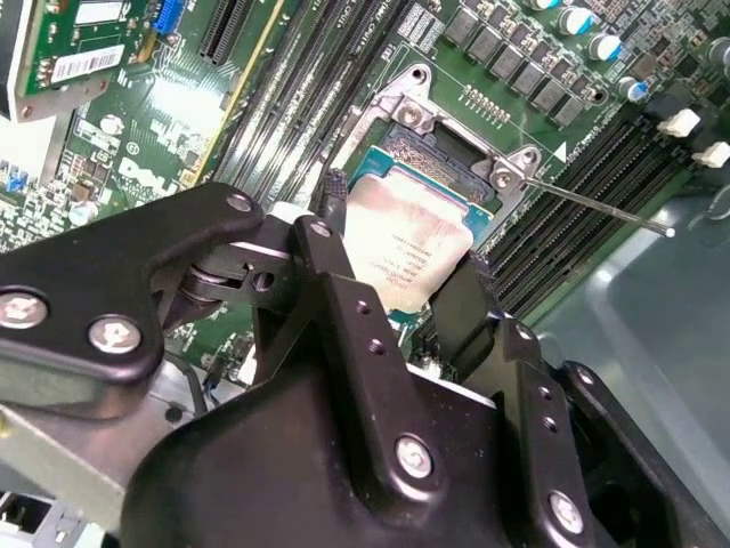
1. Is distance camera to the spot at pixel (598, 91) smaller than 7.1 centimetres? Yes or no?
no
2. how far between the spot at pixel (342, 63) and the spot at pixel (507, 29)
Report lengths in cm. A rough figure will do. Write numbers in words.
six centimetres
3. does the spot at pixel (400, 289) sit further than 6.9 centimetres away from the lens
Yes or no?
yes
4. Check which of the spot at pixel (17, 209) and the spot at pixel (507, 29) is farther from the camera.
the spot at pixel (17, 209)
